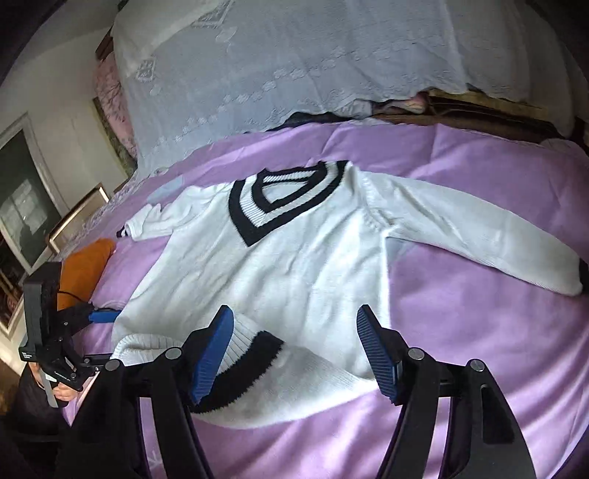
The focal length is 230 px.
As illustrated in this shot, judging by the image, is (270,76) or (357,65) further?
(270,76)

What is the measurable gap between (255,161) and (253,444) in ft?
1.816

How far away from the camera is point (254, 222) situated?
1.059 ft

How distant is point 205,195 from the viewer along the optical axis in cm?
44.0

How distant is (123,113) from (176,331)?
1.717 m

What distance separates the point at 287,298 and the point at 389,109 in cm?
62.4

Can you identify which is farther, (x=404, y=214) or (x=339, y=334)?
(x=404, y=214)

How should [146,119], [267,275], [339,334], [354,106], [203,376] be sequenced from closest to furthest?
[203,376] < [339,334] < [267,275] < [354,106] < [146,119]

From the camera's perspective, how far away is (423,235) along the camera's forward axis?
216 millimetres

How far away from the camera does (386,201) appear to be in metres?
0.273

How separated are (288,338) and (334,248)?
10.9 centimetres

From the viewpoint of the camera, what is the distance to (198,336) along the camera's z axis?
8.3 cm

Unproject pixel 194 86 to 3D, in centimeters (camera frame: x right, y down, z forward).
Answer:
(-40.5, -65.8, 66.7)

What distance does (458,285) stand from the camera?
17.0cm

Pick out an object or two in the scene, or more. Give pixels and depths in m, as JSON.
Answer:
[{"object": "purple bed", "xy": [478, 313], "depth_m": 0.144}]

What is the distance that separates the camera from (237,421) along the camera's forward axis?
0.125m

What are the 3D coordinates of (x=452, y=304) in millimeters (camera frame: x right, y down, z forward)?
(137, 47, 161)

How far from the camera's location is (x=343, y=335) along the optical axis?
173 mm
